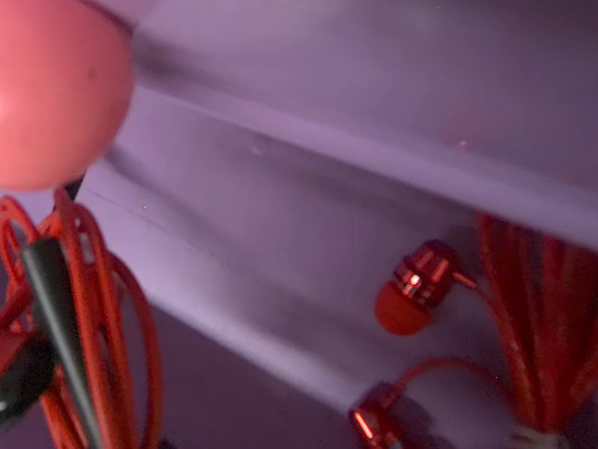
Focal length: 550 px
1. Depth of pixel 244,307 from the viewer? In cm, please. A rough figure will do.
16 centimeters from the camera.
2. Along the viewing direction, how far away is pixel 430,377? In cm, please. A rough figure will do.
It's about 15 centimeters away.
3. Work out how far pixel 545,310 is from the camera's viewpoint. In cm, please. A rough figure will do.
Approximately 14 centimeters.
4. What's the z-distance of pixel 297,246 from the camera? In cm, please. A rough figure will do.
16 centimeters from the camera.
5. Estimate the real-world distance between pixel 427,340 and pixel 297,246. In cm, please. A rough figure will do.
approx 4 centimeters
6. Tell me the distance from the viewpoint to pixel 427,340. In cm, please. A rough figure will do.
About 15 centimeters.
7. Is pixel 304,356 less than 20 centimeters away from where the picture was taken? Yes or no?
yes
